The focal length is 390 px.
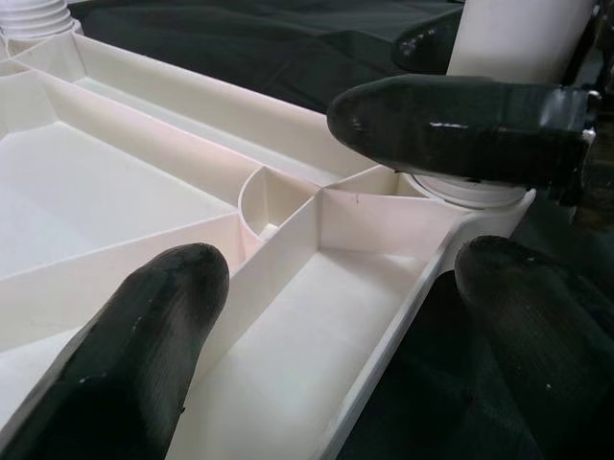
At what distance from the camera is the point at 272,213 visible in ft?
0.593

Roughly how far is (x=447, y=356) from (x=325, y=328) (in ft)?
0.146

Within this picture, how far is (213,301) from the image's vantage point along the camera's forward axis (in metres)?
0.092

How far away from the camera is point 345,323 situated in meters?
0.146

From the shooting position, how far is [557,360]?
65mm

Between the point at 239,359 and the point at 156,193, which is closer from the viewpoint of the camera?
the point at 239,359

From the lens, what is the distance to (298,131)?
0.680 ft

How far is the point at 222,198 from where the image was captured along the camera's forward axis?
198 mm

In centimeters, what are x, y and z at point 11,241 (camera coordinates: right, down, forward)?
(-13.2, 0.5, 17.1)

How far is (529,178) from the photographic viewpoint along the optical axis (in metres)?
0.103

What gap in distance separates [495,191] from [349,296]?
0.219 feet

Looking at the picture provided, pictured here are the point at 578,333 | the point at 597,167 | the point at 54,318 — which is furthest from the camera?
the point at 54,318

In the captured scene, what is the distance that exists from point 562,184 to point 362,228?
0.078m

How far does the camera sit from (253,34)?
39.7cm

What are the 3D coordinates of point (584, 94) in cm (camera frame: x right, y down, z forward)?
(6.7, -3.3, 9.3)

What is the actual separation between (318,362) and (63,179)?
16.9 centimetres

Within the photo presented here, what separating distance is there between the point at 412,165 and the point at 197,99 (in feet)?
0.535

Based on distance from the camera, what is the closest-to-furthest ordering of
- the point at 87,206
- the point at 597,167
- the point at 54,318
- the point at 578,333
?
the point at 578,333 → the point at 597,167 → the point at 54,318 → the point at 87,206

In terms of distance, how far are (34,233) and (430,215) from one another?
17.4cm

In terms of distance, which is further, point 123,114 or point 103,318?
point 123,114

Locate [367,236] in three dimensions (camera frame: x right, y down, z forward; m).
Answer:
(0.025, 0.003, 0.166)

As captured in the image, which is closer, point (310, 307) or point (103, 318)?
point (103, 318)

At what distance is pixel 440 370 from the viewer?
13.3 cm
